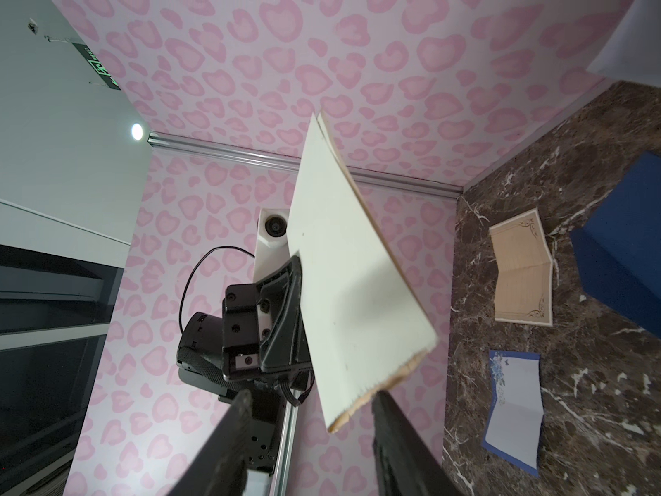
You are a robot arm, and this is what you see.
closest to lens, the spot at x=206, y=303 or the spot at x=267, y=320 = spot at x=267, y=320
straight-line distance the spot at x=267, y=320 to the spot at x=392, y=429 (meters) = 0.154
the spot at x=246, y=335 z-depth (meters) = 0.216
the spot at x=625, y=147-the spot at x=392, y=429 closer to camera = spot at x=392, y=429
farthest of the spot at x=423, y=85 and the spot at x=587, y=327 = spot at x=423, y=85
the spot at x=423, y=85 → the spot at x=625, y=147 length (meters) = 0.304
